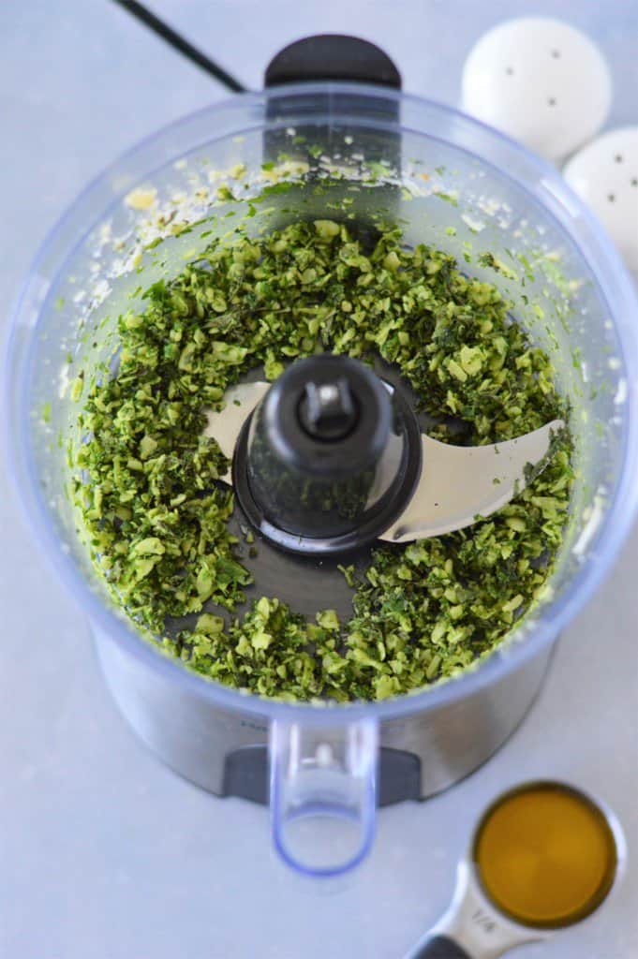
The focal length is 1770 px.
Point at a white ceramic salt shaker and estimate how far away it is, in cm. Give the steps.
Location: (540, 83)
Endpoints: (470, 52), (606, 116)
Size in the image = sqrt((606 - 470)^2 + (116 - 52)^2) = 150 px
Real size: about 5.4 cm
Depth = focal length * real size / size in the image = 1770 * 5.4 / 150 = 63.7 cm
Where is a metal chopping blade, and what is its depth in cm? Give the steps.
Location: (440, 473)
Endpoints: (204, 430), (524, 487)
Size in the image = sqrt((524 - 204)^2 + (487 - 430)^2) = 325 px
Real size: about 10.4 cm
Depth = focal length * real size / size in the image = 1770 * 10.4 / 325 = 56.6 cm
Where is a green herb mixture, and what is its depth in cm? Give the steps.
Location: (183, 466)
Endpoints: (148, 305), (505, 635)
Size in the image = sqrt((505 - 148)^2 + (635 - 305)^2) = 486 px
Real size: about 15.6 cm
Depth = focal length * real size / size in the image = 1770 * 15.6 / 486 = 56.8 cm
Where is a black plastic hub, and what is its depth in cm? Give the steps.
Location: (327, 457)
Endpoints: (281, 548), (369, 369)
Size in the image = sqrt((369 - 281)^2 + (548 - 369)^2) = 199 px
Real size: about 5.9 cm
Depth = focal length * real size / size in the image = 1770 * 5.9 / 199 = 52.5 cm
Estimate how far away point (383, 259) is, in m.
0.583
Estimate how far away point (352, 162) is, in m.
0.564
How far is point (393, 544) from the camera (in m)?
0.569
